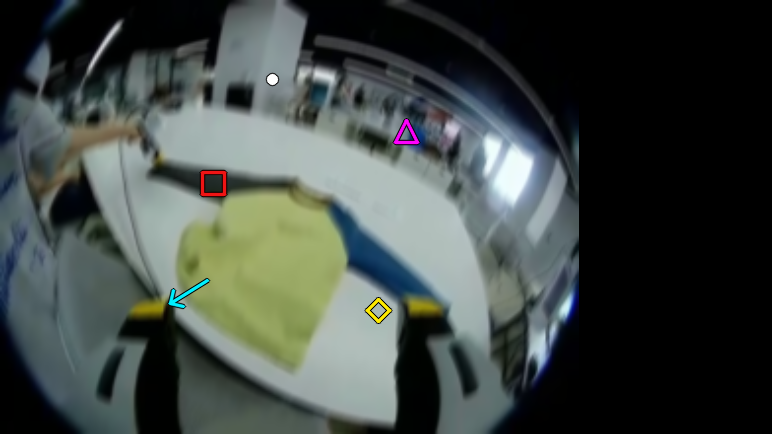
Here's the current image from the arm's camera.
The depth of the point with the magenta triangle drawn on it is one hundred ninety-two centimetres.
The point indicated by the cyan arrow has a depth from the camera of nine centimetres.
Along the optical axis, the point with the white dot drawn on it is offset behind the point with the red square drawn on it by one hundred ninety-eight centimetres.
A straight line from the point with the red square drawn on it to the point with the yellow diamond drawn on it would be fifty-one centimetres long.
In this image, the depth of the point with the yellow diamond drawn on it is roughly thirty centimetres.
